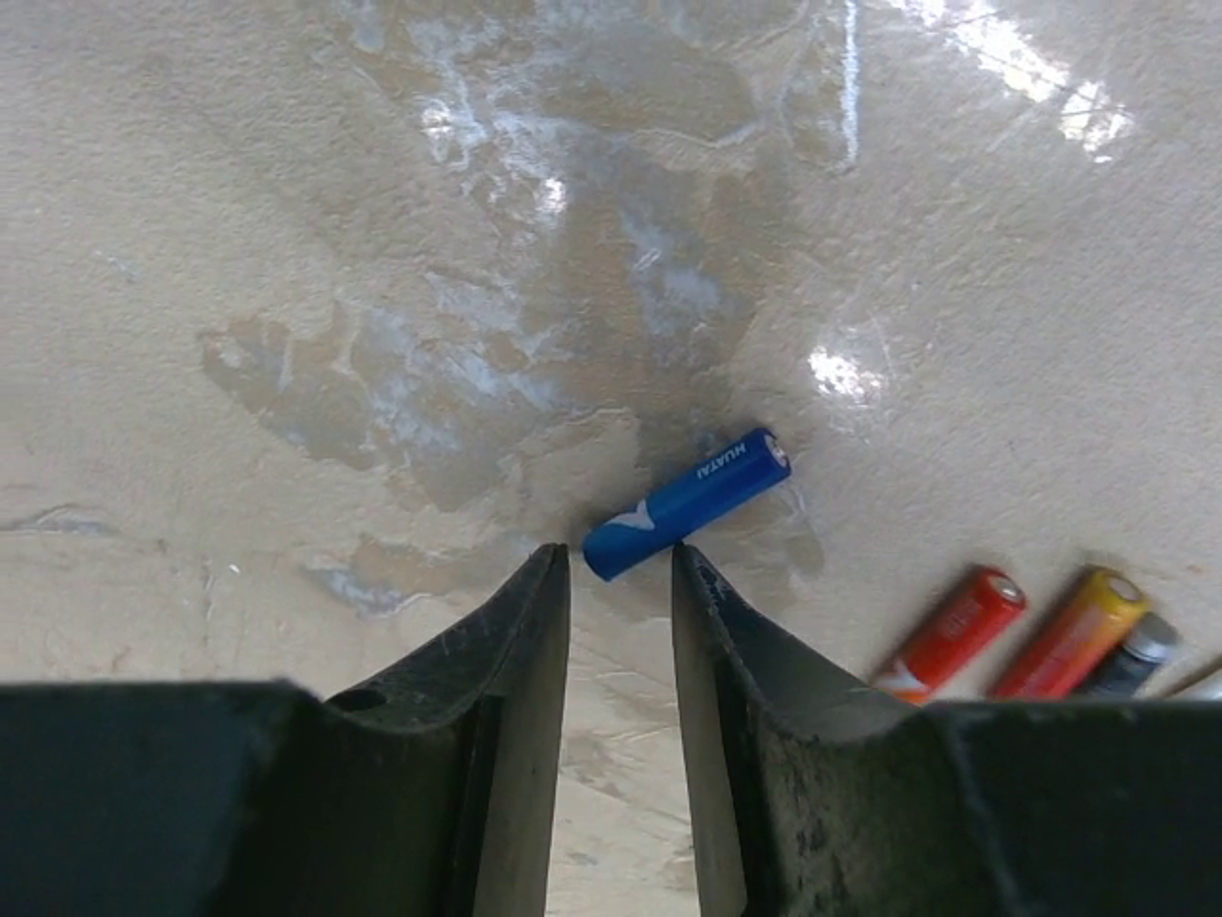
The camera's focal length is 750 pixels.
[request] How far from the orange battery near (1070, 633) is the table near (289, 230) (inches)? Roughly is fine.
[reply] 6 in
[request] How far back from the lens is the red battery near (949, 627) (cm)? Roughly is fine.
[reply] 15 cm
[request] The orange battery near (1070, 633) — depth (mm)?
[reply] 149 mm
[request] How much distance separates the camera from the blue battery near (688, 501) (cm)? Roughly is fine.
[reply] 14 cm
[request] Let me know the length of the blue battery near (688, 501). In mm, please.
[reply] 44 mm
